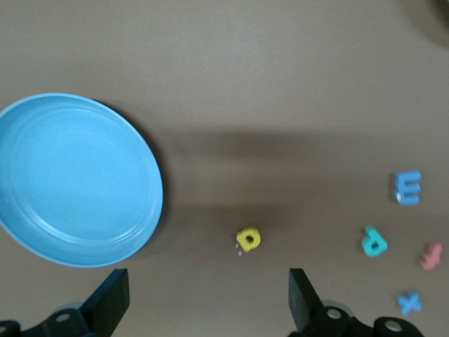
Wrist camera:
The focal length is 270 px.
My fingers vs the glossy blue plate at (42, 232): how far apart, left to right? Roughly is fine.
left: 0.21 meters
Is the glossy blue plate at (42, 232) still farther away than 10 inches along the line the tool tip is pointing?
no
